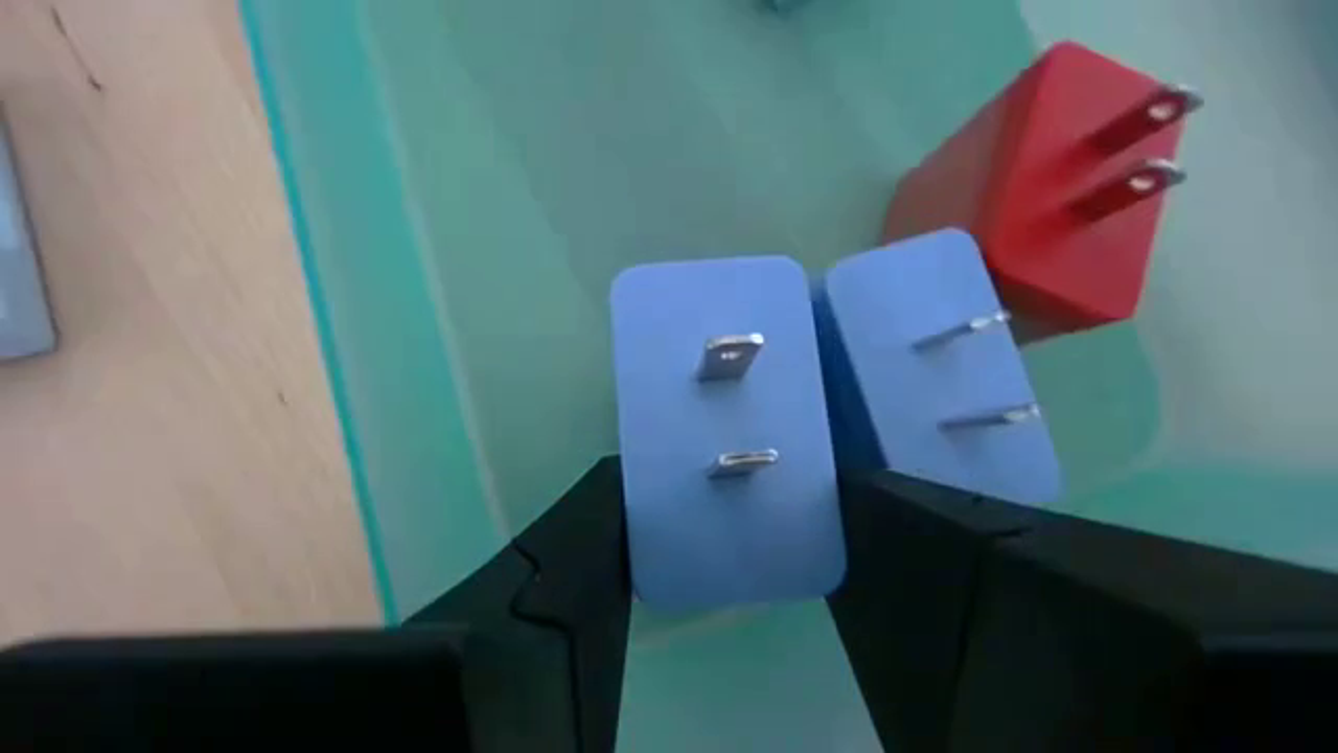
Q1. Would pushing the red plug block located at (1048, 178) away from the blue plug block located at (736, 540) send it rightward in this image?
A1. yes

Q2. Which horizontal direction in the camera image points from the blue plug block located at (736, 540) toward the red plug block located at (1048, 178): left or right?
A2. right

